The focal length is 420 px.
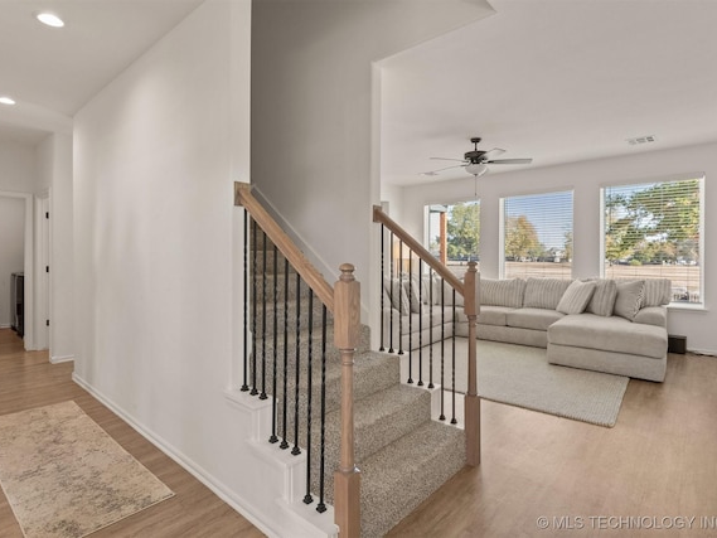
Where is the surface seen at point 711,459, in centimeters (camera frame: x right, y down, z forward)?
(215, 116, 252)

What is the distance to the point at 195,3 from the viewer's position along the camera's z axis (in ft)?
7.64

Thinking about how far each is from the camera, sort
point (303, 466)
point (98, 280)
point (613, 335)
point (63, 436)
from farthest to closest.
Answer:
1. point (613, 335)
2. point (98, 280)
3. point (63, 436)
4. point (303, 466)

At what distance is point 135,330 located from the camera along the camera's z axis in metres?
2.96

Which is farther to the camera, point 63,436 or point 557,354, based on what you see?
point 557,354

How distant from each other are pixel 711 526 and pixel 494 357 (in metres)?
3.11

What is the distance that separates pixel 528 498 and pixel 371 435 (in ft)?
2.89

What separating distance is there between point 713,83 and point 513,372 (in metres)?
3.06

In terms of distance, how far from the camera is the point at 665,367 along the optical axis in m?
4.24

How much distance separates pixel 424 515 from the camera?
6.60 feet

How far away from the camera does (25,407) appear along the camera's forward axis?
3.42 m

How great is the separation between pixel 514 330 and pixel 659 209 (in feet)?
8.17

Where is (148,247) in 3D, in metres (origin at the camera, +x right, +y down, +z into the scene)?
(-1.40, -0.14, 2.80)

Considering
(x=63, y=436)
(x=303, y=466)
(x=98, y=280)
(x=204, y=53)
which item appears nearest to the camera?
(x=303, y=466)

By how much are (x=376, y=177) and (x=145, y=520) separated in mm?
2325

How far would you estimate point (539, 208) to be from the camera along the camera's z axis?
667 cm

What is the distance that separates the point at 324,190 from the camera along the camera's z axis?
3135 mm

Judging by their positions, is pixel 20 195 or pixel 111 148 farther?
pixel 20 195

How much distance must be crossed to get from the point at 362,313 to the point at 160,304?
1.31 meters

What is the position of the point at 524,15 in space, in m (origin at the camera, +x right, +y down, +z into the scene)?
(0.98, -1.49, 2.45)

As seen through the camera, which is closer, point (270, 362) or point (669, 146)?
point (270, 362)

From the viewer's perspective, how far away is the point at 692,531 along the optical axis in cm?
189

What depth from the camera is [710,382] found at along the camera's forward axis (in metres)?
4.00
